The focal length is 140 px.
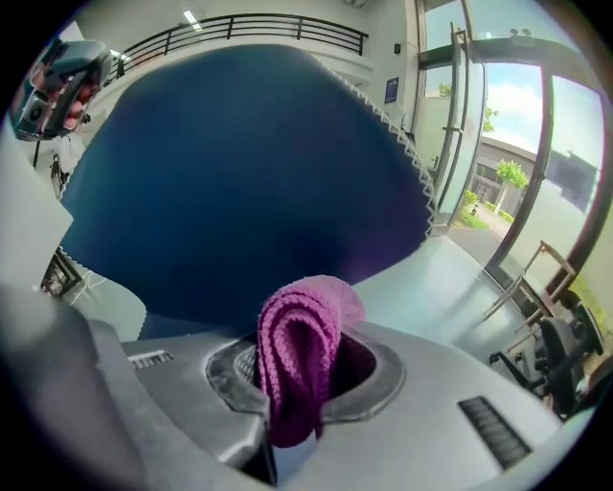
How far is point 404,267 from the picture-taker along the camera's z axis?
106.8cm

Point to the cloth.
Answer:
[302, 355]
